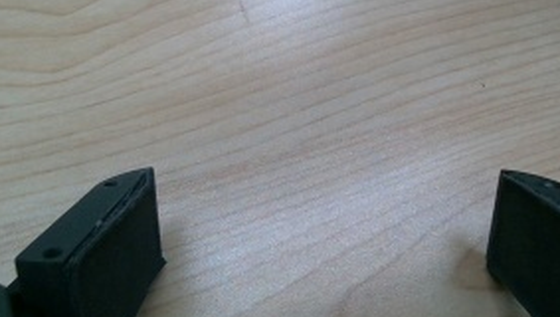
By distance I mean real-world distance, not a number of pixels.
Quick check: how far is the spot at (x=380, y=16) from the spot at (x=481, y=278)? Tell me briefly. Close to 3.4 inches.
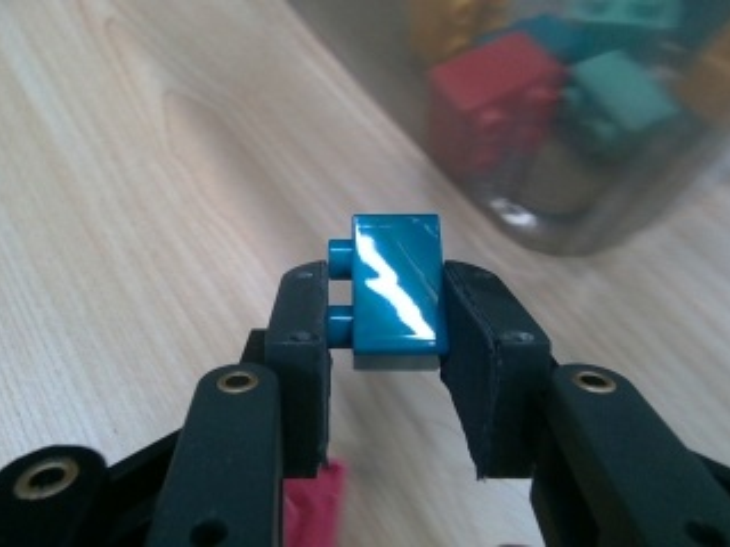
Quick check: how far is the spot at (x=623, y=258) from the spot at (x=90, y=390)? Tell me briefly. Close to 6.5 inches.
